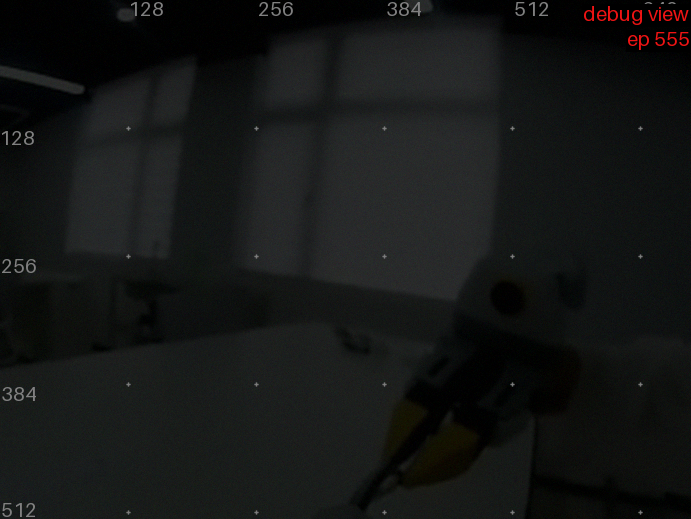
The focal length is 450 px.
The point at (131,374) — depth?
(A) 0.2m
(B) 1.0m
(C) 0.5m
(B) 1.0m

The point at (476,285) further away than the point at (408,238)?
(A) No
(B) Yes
(A) No

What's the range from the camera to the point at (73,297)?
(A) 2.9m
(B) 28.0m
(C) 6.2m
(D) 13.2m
(A) 2.9m

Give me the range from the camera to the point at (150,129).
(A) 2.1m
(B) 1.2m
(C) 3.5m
(C) 3.5m

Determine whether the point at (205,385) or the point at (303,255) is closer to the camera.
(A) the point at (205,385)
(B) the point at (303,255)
(A) the point at (205,385)

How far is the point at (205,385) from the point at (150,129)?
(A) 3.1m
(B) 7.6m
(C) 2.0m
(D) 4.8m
(A) 3.1m

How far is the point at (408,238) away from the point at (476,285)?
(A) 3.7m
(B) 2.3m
(B) 2.3m

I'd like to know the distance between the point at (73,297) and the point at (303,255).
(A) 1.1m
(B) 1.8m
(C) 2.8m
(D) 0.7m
(B) 1.8m

